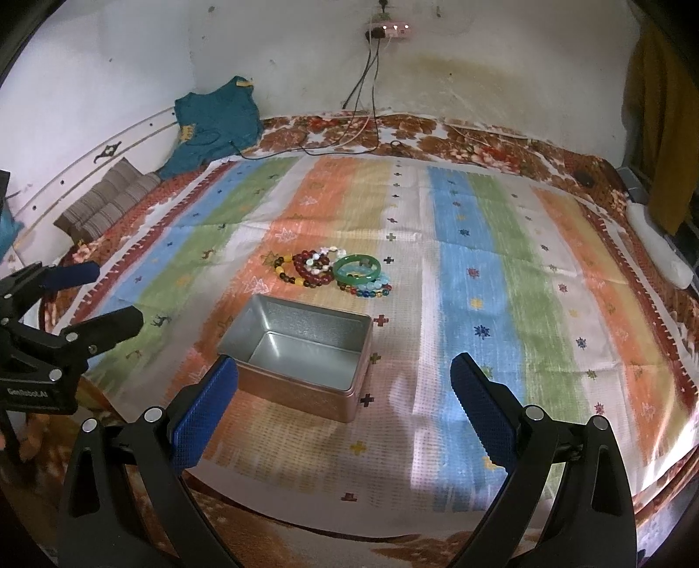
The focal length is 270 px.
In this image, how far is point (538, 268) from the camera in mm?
403

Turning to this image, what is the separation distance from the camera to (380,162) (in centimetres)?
70.6

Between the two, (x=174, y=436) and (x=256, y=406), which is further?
(x=256, y=406)

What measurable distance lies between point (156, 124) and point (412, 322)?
1277mm

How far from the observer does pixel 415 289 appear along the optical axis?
1.239 ft

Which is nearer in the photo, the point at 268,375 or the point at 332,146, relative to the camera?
the point at 268,375

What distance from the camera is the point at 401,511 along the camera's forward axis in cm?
16.8

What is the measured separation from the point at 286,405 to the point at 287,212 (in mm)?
398

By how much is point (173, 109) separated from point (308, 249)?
1.143 metres

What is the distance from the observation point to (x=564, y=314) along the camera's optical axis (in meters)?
0.330

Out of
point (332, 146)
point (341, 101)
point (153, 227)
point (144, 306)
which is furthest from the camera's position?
point (341, 101)

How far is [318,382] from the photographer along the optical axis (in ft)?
0.917

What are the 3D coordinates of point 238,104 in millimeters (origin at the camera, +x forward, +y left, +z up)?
(921, 488, 805)

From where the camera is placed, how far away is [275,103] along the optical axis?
0.983 m

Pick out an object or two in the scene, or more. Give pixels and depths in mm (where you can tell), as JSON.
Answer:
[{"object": "white bead bracelet", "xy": [336, 250]}, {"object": "open metal tin", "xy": [302, 345], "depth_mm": 314}, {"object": "yellow-and-dark bead bracelet", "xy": [286, 273]}, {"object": "green bangle", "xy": [358, 269]}]

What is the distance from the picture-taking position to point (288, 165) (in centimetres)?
71.4

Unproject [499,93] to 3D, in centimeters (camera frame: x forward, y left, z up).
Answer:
(72.5, -58.9, 75.3)

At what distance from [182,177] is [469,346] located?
96.1 centimetres
